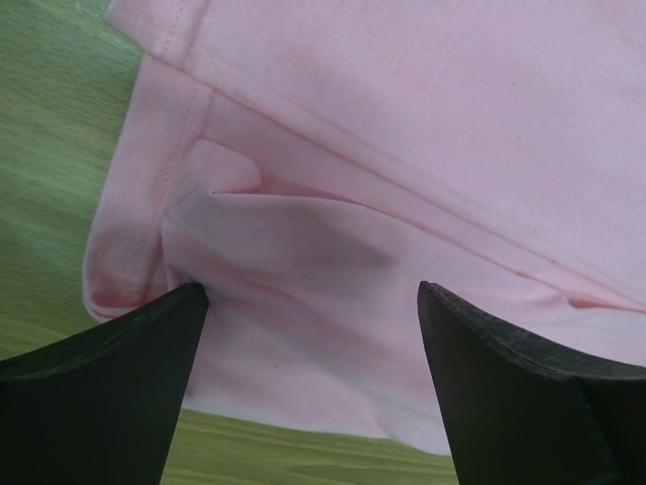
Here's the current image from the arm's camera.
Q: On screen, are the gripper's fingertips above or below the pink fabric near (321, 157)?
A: Below.
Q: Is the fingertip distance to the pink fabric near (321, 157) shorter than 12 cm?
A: Yes.
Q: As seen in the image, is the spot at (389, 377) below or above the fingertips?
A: Below.
